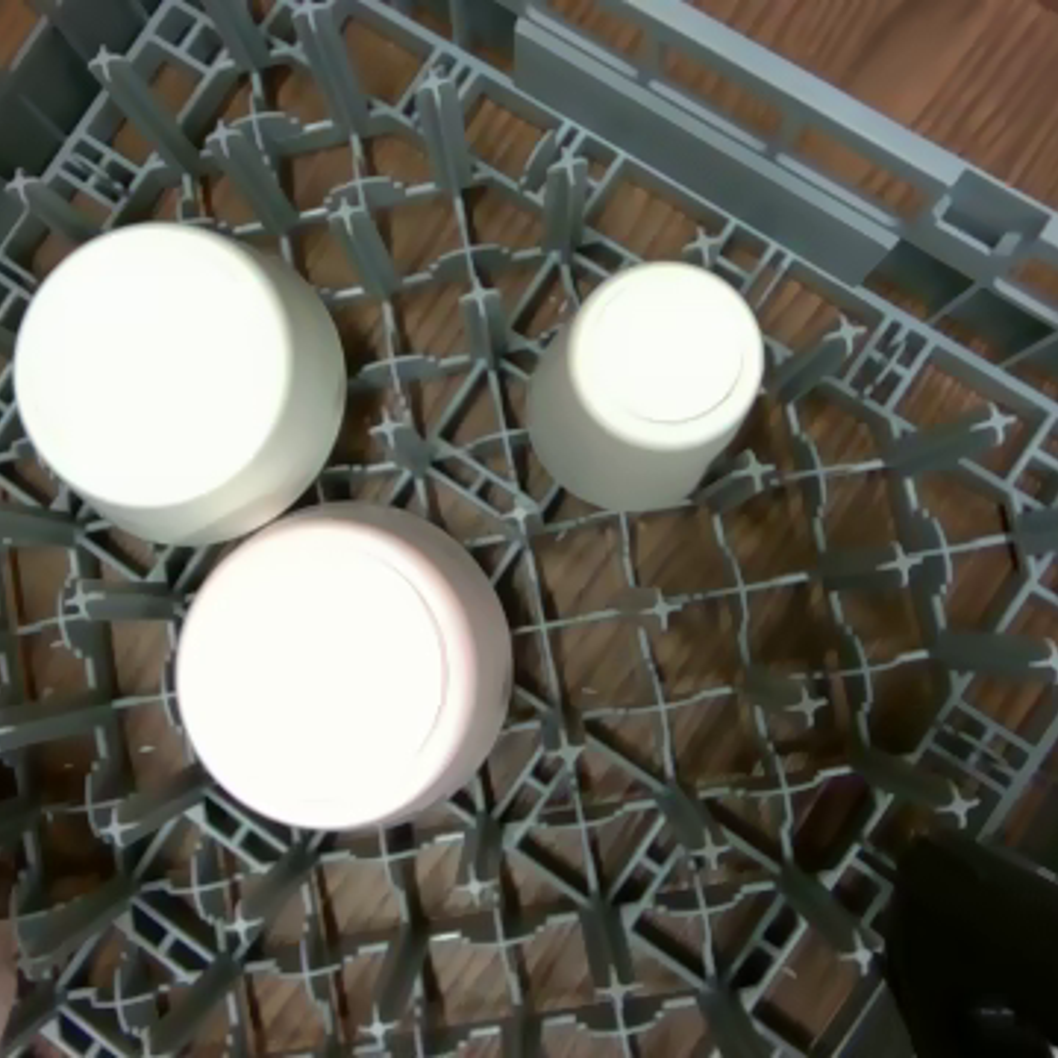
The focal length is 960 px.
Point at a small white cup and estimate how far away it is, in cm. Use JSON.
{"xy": [177, 339], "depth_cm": 31.9}
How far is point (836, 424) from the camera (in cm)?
38.2
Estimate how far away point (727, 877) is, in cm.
36.2
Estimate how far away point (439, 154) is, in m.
0.363
